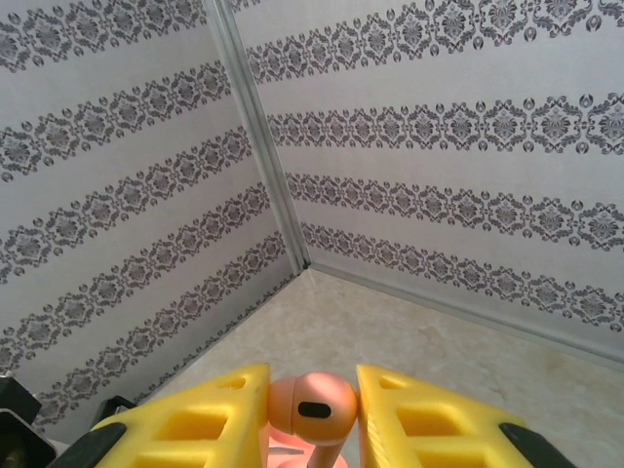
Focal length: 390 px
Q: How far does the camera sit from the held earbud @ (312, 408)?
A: about 83 millimetres
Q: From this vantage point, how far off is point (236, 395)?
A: about 74 millimetres
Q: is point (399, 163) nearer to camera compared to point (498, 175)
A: nope
